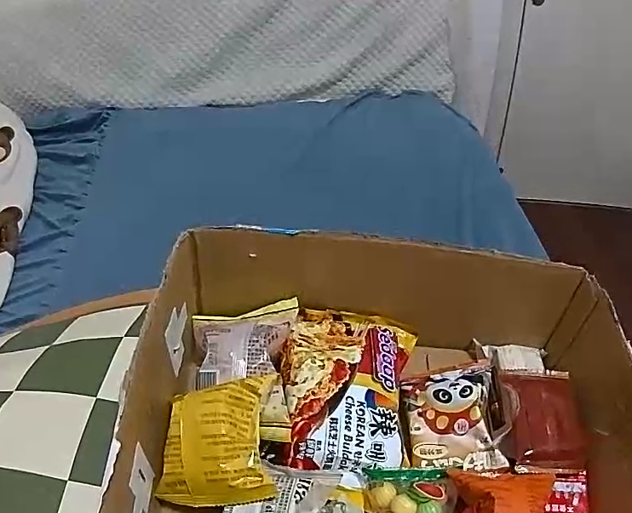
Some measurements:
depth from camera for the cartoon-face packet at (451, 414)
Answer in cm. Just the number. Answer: 36.7
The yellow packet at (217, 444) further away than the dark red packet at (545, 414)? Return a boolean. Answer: False
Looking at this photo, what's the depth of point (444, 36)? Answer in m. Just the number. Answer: 1.511
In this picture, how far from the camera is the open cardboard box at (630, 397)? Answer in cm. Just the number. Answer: 32.0
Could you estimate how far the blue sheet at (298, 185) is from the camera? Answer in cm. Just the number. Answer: 121.8
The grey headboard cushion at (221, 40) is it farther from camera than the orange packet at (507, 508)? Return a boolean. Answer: True
